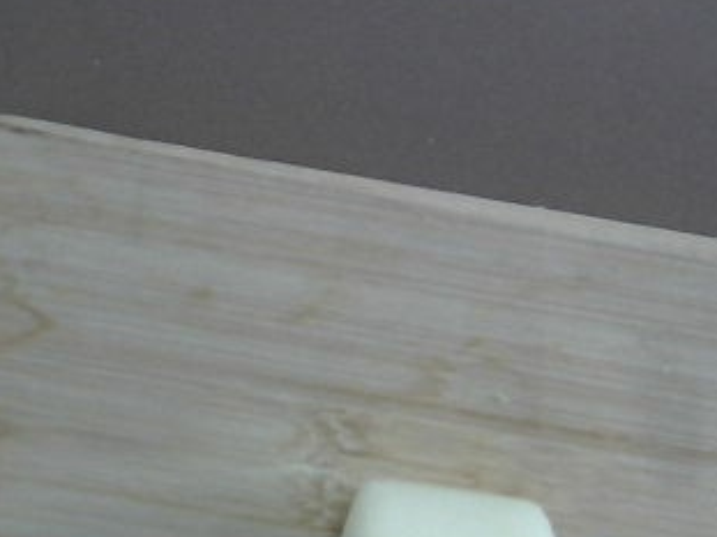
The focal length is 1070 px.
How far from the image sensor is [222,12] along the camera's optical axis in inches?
8.11

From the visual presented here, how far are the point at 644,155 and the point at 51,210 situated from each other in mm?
113

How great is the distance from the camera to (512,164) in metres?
0.209

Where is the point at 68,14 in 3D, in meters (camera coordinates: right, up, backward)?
(-0.056, 0.049, -0.206)

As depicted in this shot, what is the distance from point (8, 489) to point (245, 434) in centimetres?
4.3

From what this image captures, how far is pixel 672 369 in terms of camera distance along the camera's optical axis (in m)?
0.194

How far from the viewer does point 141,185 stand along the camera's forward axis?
19.1 centimetres

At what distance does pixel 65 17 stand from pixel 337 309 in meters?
0.078

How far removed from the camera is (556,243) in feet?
0.632

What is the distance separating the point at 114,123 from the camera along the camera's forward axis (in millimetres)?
208

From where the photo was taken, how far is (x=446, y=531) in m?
0.172

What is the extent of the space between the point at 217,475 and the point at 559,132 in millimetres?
92

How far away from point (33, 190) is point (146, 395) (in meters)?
0.042

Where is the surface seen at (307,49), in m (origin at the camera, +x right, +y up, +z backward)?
(-0.010, 0.043, -0.207)

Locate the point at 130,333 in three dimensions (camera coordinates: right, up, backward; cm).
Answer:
(-4.1, -1.1, -19.3)

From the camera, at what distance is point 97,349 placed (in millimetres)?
194

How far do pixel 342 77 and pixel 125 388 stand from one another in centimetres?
7.1

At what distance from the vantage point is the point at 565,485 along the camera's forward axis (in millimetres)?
196
